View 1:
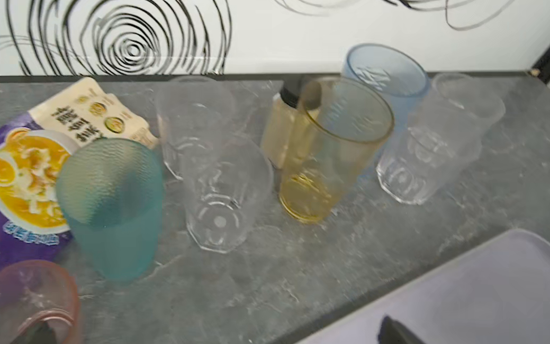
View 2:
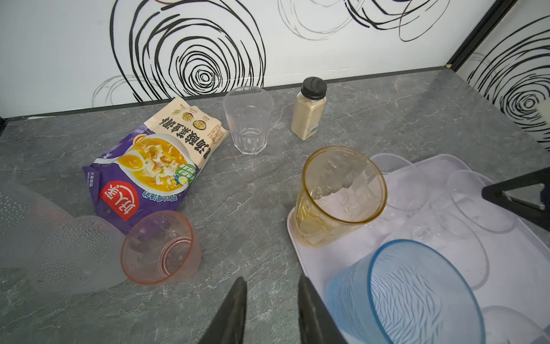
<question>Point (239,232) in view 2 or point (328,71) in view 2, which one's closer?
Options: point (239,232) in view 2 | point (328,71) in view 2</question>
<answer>point (239,232) in view 2</answer>
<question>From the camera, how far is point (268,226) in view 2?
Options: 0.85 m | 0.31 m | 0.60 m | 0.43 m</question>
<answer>0.31 m</answer>
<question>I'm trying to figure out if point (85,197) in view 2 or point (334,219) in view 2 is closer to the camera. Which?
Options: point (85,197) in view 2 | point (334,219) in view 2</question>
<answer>point (334,219) in view 2</answer>
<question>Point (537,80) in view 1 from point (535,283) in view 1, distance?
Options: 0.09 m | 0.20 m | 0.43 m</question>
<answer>0.43 m</answer>
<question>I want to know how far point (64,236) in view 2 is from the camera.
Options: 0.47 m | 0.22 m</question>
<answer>0.22 m</answer>
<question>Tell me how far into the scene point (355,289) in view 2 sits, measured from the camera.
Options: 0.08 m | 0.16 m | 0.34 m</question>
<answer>0.16 m</answer>
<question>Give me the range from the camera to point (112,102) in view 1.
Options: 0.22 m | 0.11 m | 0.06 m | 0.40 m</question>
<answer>0.40 m</answer>
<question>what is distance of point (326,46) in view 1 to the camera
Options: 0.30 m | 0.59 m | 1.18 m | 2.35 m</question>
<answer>0.59 m</answer>
